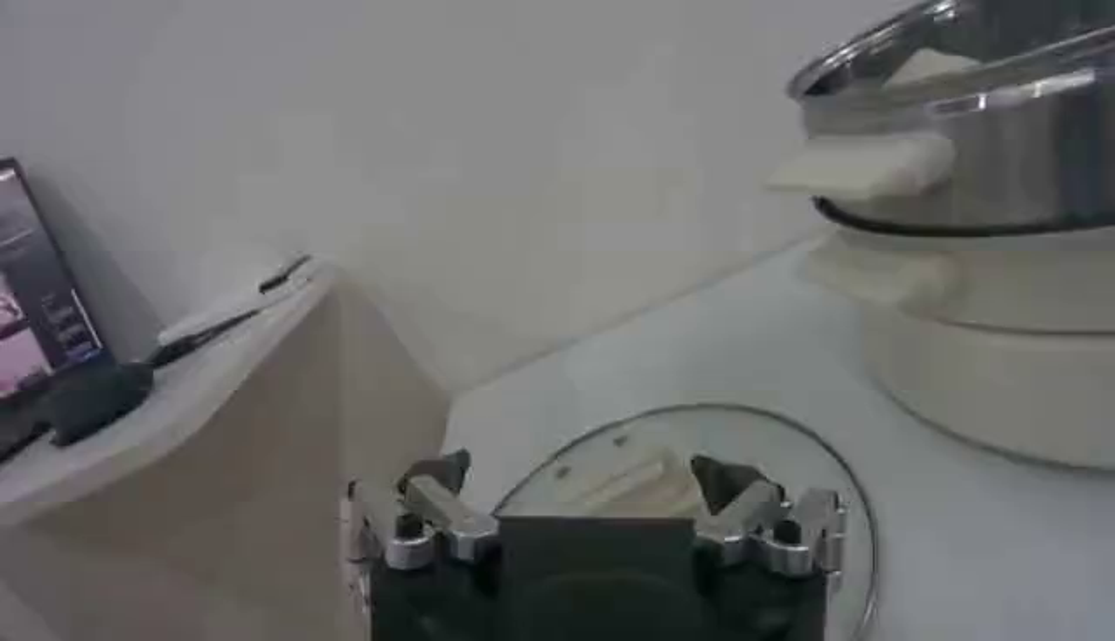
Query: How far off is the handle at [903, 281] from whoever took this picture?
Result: 0.288 metres
